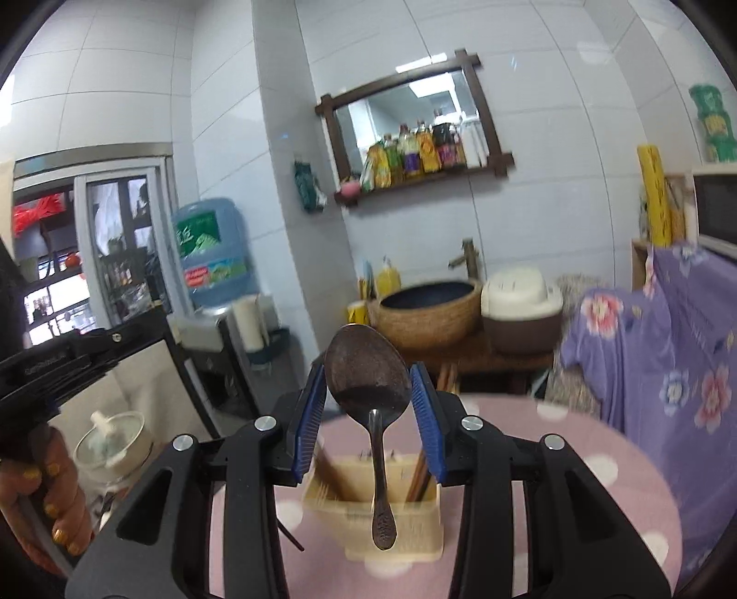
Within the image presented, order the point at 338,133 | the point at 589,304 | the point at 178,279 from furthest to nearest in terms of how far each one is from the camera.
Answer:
the point at 338,133
the point at 178,279
the point at 589,304

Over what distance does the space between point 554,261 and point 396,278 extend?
678 mm

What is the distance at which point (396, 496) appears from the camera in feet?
0.924

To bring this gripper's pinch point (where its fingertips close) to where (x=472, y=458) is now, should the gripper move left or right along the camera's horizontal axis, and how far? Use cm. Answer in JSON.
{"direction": "right", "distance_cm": 2.9}

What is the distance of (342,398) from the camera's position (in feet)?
0.394

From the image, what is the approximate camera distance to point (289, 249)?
0.952 meters

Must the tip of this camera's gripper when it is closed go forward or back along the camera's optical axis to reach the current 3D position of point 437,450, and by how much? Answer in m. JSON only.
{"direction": "back", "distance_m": 0.057}

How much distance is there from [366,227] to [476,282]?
550mm

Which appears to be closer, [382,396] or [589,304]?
[382,396]

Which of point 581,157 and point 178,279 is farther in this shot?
point 178,279

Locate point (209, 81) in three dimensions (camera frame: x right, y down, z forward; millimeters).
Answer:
(-752, -1027, 885)

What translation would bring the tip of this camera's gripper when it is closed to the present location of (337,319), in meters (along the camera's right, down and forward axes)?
(-0.128, 0.052, 1.030)

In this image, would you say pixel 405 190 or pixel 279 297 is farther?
pixel 405 190

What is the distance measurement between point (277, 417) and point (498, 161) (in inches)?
42.93

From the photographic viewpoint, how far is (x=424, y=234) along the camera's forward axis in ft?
3.743

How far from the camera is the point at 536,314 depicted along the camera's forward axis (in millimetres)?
594

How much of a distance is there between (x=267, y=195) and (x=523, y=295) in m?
0.877

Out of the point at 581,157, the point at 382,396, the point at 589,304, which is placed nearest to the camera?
the point at 382,396

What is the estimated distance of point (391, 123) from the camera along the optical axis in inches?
41.38

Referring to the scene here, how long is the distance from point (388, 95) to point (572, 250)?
100.7cm

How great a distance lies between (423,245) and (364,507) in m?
1.058

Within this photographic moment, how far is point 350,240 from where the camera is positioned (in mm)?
1291

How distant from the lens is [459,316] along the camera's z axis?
2.600 feet

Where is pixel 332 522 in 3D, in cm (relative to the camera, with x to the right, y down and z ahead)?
(-3.9, 24.5, 23.6)

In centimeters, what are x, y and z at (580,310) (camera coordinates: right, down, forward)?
(57.9, 3.5, 61.7)

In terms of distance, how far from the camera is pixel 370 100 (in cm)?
104.4

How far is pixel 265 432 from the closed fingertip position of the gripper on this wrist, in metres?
0.064
